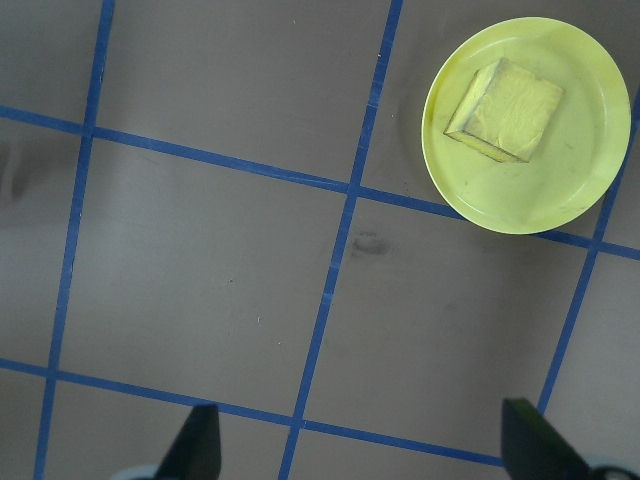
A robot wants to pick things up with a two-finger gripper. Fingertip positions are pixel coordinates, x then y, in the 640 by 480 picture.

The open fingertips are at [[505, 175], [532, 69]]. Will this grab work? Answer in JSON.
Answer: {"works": true}

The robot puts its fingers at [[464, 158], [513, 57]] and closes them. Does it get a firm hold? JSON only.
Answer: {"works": true}

